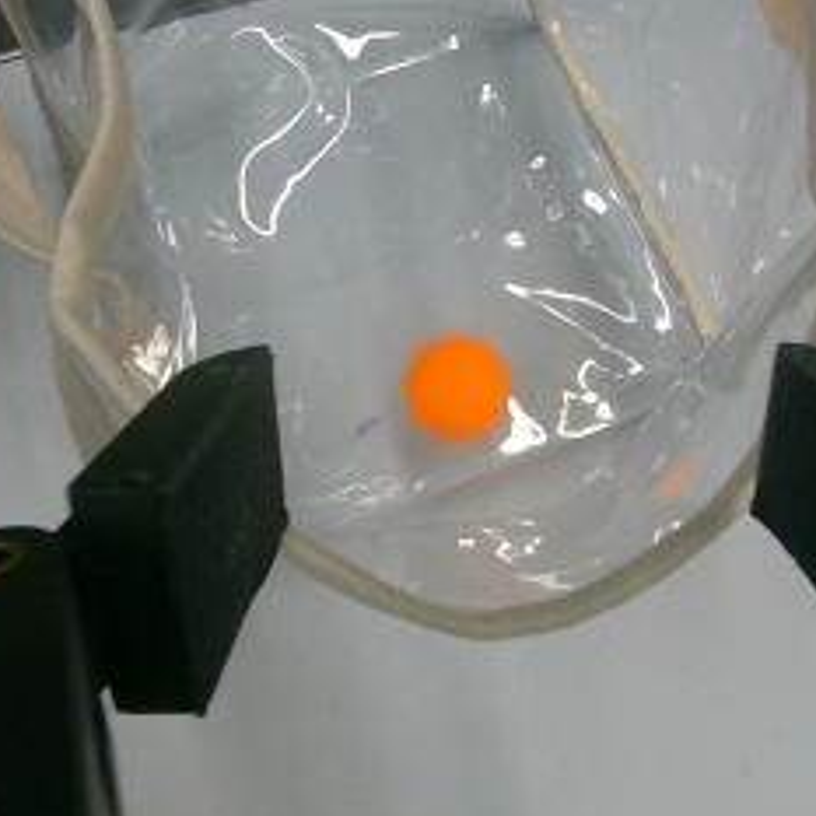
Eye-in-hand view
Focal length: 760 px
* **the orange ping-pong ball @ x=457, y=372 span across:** 4.3 centimeters
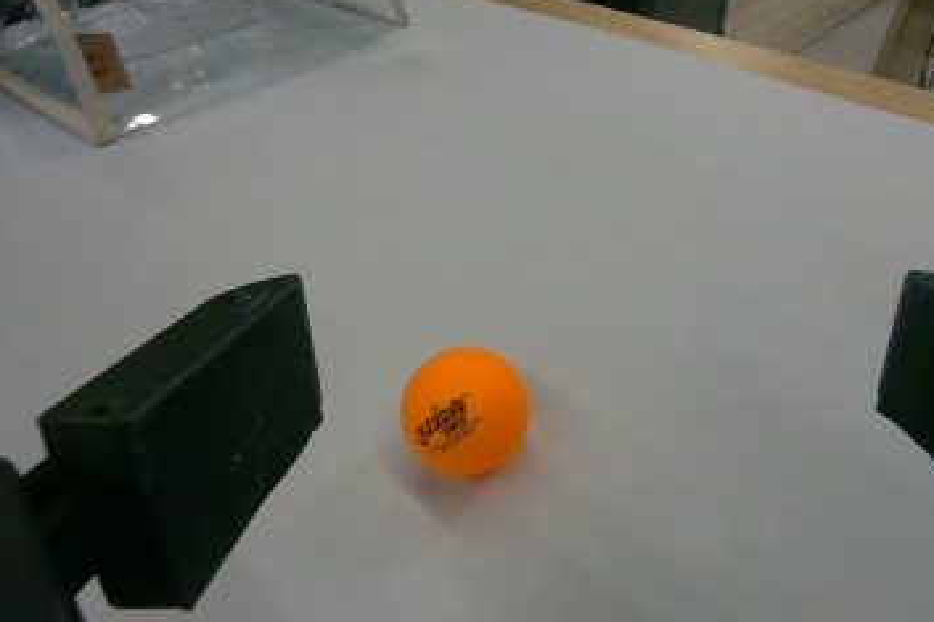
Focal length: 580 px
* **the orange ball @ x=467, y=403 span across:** 3.8 centimeters
